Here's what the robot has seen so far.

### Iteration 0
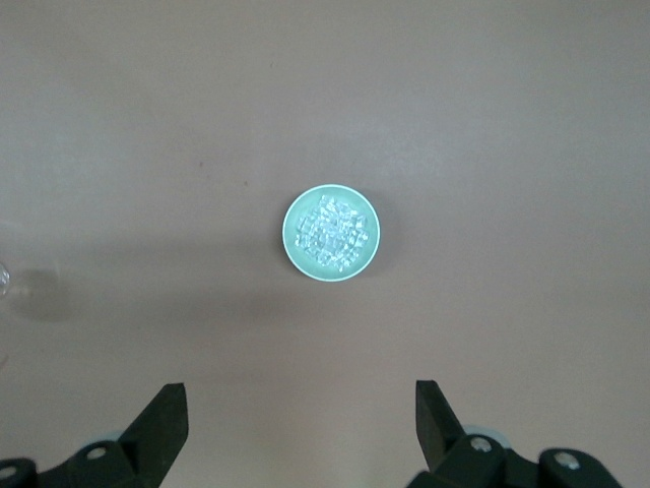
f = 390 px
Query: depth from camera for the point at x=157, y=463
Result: 4.9 inches

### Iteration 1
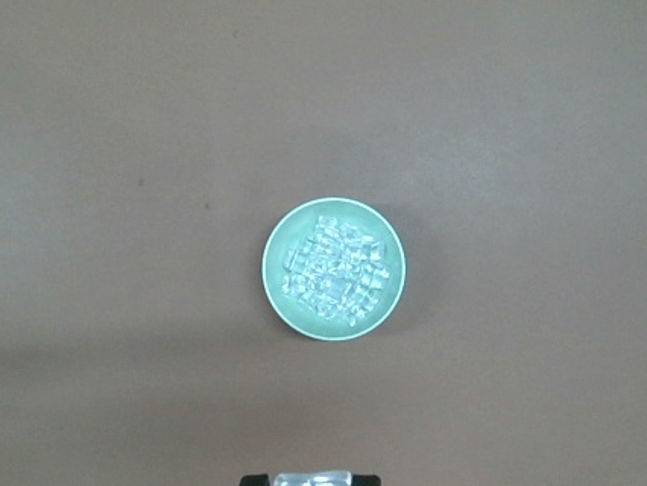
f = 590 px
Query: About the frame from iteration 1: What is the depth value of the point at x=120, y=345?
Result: 24.2 inches
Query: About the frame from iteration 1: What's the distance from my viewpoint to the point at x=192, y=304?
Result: 24.1 inches
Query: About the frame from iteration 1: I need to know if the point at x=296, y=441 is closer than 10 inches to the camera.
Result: no
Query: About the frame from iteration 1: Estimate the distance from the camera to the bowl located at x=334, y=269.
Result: 22.8 inches
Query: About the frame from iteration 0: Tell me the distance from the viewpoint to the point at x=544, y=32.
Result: 21.8 inches
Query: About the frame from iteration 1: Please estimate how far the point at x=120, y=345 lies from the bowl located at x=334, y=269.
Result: 9.5 inches
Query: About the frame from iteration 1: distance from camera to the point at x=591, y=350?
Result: 23.4 inches
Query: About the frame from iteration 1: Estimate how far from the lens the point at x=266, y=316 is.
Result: 23.9 inches
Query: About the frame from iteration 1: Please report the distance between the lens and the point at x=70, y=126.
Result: 24.1 inches
